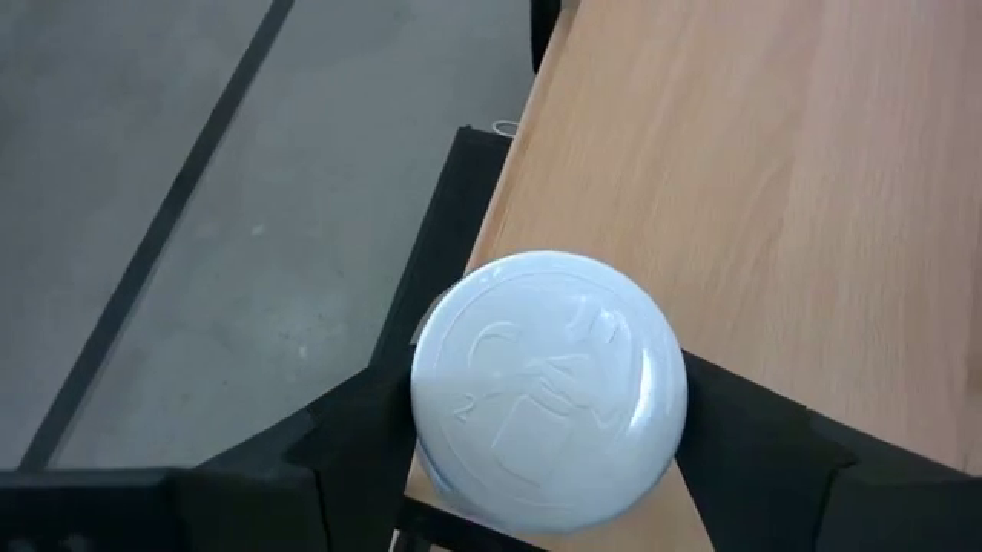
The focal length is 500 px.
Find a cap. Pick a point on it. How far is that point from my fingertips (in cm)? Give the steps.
Where the fingertips would meet: at (541, 367), depth ≈ 11.0 cm
Cap: at (550, 393), depth ≈ 8.6 cm
Ahead = object depth - fingertip depth = 8.6 - 11.0 = -2.4 cm
Right of the fingertips ≈ -0.1 cm
Down from the fingertips ≈ 0.0 cm
Distance = sqrt(ahead^2 + right^2 + down^2) = sqrt((-2.4)^2 + (-0.1)^2 + 0.0^2) = 2.4 cm
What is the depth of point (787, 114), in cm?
23.3
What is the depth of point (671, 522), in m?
0.186
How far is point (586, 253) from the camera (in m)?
0.222
